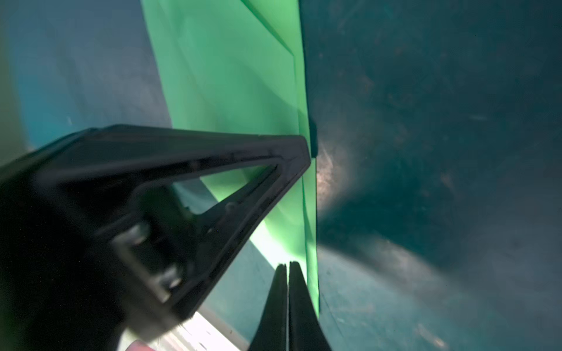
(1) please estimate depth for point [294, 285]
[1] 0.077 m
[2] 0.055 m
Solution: 1
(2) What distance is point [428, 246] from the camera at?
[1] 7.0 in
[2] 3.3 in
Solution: 2
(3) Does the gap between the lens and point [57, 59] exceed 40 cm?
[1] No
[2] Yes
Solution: 1
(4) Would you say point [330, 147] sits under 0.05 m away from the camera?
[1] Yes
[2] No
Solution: 2
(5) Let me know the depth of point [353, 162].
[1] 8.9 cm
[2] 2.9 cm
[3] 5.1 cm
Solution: 1
